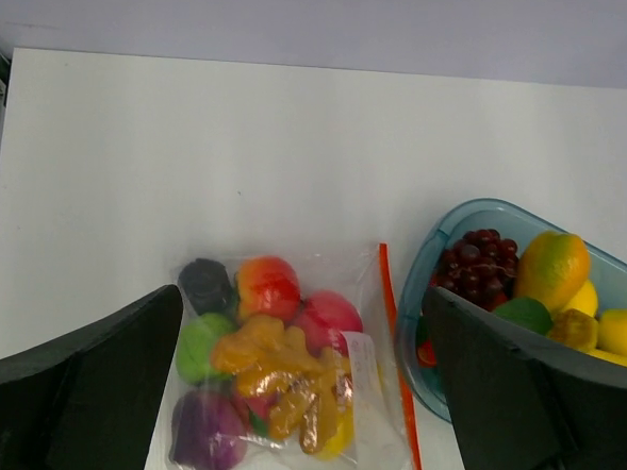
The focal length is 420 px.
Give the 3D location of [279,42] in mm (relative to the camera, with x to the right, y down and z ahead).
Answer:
(-42, -240, 518)

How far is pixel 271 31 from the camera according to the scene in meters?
0.50

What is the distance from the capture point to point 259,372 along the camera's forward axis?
36.1 cm

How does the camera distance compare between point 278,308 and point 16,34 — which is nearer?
point 278,308

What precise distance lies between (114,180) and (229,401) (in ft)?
0.94

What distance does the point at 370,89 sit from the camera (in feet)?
1.90

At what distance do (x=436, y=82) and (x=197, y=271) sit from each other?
0.43 metres

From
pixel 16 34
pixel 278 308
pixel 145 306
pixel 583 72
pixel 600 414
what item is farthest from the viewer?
pixel 583 72

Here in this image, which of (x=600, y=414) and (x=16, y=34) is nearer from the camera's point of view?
(x=600, y=414)

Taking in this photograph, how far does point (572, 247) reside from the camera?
0.43 meters

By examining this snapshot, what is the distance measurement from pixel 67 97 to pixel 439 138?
476mm

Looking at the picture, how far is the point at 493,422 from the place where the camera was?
3.76 inches

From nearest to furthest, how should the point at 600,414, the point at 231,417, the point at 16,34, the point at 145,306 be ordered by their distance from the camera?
the point at 600,414, the point at 145,306, the point at 231,417, the point at 16,34

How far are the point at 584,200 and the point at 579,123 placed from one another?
0.418 ft

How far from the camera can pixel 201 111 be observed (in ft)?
1.71

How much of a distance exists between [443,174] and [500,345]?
0.50m

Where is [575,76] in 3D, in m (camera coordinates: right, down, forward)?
(0.396, -0.240, 0.629)

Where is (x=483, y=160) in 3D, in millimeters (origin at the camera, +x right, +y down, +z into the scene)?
(238, -105, 582)

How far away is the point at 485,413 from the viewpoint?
3.91 inches

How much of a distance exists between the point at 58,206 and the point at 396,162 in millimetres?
411

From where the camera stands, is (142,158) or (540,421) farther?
(142,158)

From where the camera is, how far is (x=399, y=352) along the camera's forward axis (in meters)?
0.41

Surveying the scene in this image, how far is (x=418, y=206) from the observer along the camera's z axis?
21.33 inches
